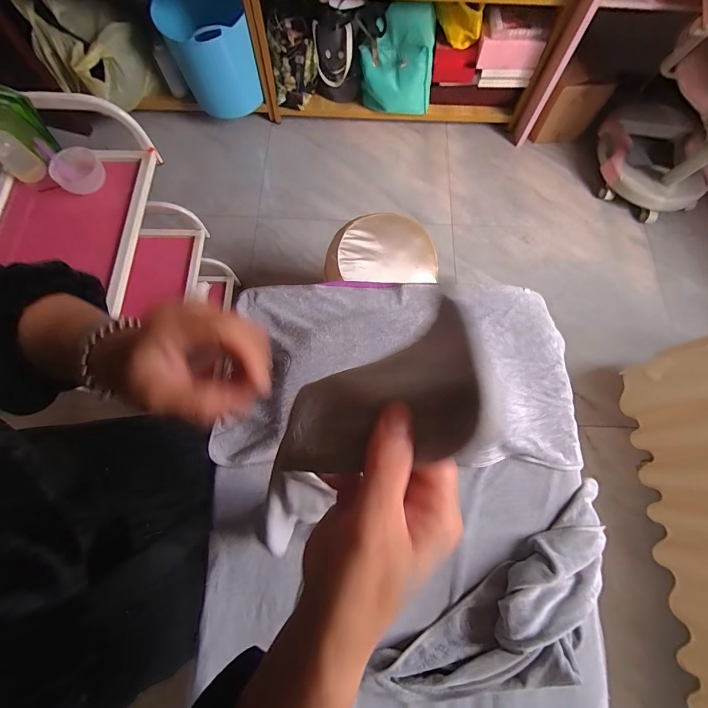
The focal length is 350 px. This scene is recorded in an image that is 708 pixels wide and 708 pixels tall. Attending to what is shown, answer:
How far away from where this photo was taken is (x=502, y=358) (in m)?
0.711

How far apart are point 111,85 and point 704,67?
2.294 metres

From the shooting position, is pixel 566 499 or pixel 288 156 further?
pixel 288 156

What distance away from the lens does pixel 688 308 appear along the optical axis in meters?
1.440

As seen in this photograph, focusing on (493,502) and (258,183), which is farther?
(258,183)

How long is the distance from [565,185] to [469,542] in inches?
67.54

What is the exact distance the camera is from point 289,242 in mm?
1591

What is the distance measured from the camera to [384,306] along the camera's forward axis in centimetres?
77.4

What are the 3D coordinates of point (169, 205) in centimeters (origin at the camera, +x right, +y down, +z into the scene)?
(-53.0, -42.5, 100.9)

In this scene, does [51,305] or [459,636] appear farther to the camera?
[459,636]

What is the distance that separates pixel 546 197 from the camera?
1641mm

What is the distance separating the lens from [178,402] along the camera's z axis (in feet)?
0.681

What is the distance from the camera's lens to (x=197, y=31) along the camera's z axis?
1.248 meters

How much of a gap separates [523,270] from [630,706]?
5.185 feet

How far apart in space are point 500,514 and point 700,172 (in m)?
1.816

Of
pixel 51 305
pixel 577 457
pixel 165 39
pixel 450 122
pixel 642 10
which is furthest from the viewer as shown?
pixel 450 122

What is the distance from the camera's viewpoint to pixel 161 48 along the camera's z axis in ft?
4.693

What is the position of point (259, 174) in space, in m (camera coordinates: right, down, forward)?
(-0.398, -0.752, 1.477)

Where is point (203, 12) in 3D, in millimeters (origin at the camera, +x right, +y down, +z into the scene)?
(-552, -1253, 1291)

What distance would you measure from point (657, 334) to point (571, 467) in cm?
111.4

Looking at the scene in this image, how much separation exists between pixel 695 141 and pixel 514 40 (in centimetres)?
90.2

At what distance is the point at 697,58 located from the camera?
47.73 inches

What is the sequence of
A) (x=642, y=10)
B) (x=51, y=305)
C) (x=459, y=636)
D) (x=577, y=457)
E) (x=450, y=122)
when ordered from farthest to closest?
(x=450, y=122), (x=642, y=10), (x=577, y=457), (x=459, y=636), (x=51, y=305)
